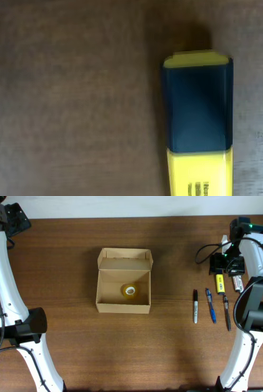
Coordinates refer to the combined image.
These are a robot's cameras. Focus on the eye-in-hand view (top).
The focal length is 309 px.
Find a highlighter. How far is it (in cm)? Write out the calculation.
Location: (198, 176)
Opposite edges: (168, 169), (232, 169)
Size in the image = 232 - 168 = 64 px
True size ≈ 2.4 cm
Depth = focal length · true size / size in the image = 309 · 2.4 / 64 = 11.6 cm
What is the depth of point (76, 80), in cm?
12.1
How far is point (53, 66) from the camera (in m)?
0.120
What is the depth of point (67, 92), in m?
0.124
